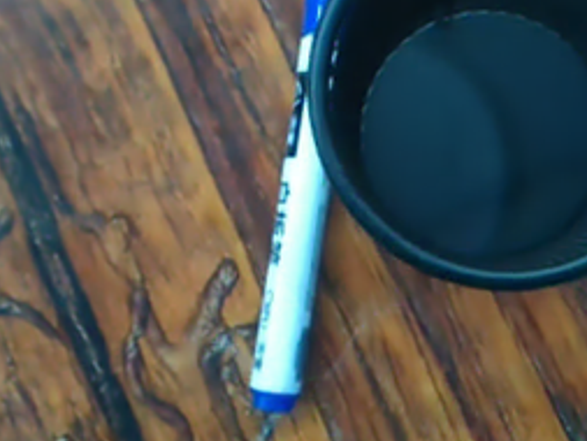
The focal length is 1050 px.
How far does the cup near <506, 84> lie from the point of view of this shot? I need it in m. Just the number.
0.321
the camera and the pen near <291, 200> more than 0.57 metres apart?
No
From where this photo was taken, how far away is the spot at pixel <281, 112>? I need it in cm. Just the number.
33.3
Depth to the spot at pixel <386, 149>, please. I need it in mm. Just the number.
325
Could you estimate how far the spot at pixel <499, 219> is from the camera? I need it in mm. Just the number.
320
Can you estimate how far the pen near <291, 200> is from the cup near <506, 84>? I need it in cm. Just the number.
7.6
